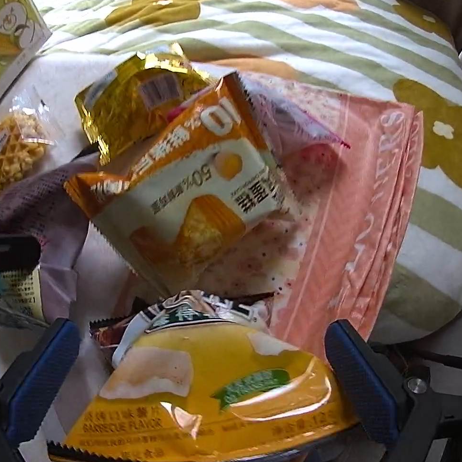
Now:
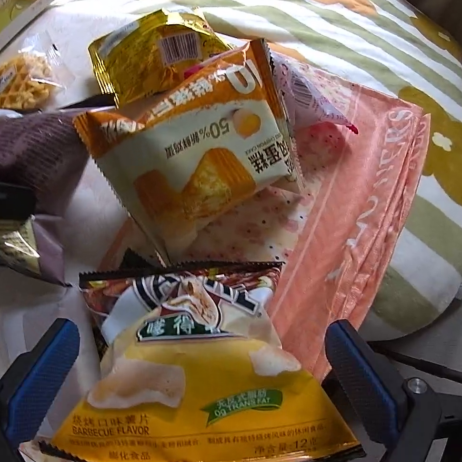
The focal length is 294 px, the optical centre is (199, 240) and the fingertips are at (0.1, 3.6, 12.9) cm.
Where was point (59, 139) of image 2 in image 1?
[56, 197]
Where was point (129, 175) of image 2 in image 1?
[124, 232]
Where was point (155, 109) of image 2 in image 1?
[137, 167]
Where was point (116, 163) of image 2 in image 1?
[110, 221]
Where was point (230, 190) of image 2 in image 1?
[220, 234]
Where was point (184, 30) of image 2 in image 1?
[161, 72]
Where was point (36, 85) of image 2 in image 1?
[30, 145]
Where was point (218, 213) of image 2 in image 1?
[215, 255]
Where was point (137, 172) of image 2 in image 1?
[130, 228]
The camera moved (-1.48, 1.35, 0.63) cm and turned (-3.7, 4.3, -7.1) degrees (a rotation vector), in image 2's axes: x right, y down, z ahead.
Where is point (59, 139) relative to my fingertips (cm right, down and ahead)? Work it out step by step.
In image 1: (56, 197)
Lens distortion: too large to triangulate
Depth ≈ 14.2 cm
Right of the camera ≈ -7.7 cm
Down from the camera ≈ -5.6 cm
Offset = (right, down, depth) − fingertips = (-7.7, -5.6, 14.2) − (0.1, 3.6, 12.9) = (-7.8, -9.2, 1.3) cm
Between the fingers? no
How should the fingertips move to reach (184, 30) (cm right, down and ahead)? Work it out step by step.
In image 1: (161, 72)
Lens distortion: large, but it has little effect on this depth
Without the rotation = (161, 72) rotated by (3.7, -4.3, 7.1) degrees = (160, 39)
Shift in x = 160 − 184 = -24 px
Pixels from centre = 160 − 199 = -39 px
Depth = (focal length × move right − pixels from centre × move ahead) ÷ shift = (294 × (-1.48) − (-39) × 0.63) ÷ (-24) = (-435.12 − (-24.57)) ÷ (-24) = -410.55 ÷ (-24) = 17.1 cm
Right of the camera ≈ -1.1 cm
Down from the camera ≈ -15.1 cm
Offset = (right, down, depth) − fingertips = (-1.1, -15.1, 17.1) − (0.1, 3.6, 12.9) = (-1.2, -18.7, 4.2) cm
Between the fingers? no
